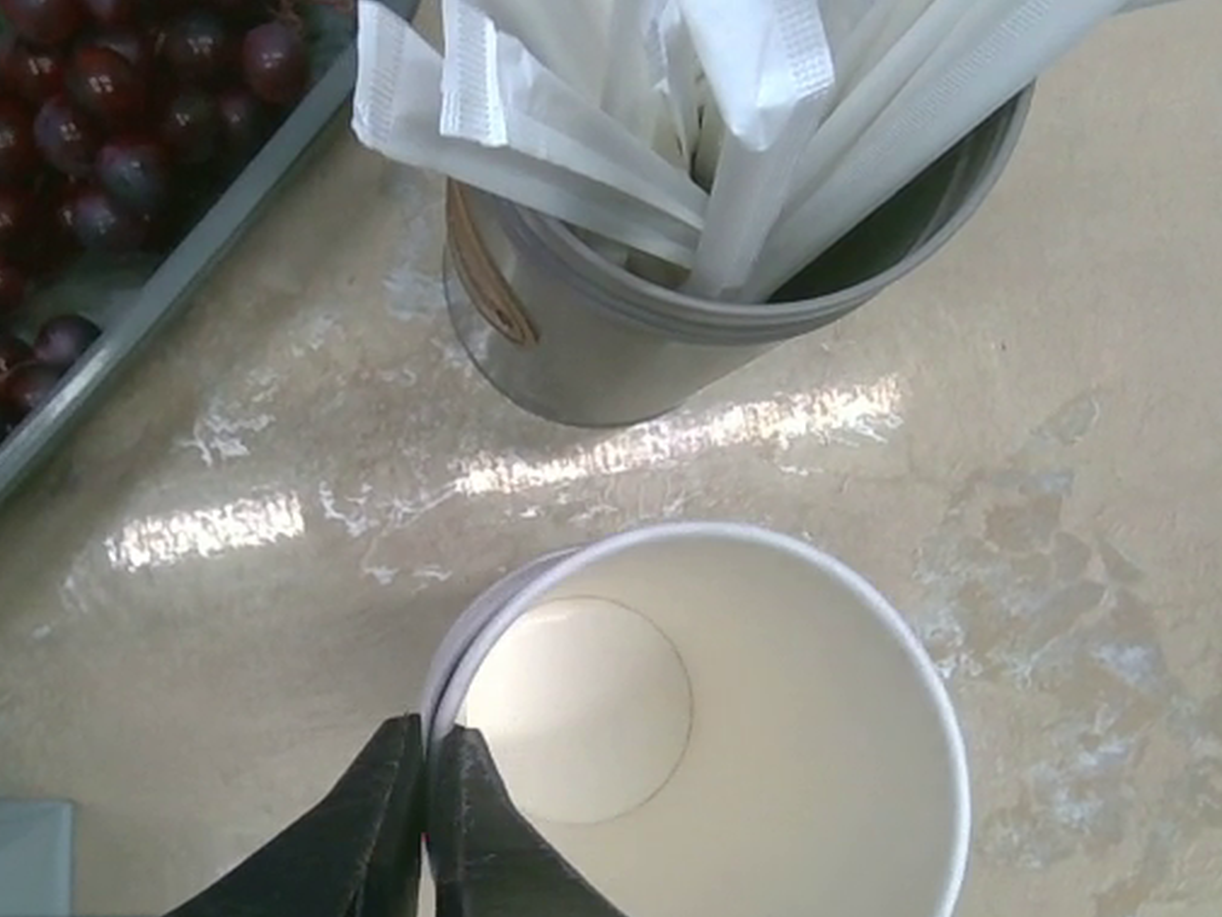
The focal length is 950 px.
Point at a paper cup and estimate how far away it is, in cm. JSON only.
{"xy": [715, 717], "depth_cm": 20.5}
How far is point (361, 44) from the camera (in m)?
0.11
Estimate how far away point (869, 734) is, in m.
0.16
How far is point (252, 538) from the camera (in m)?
0.32
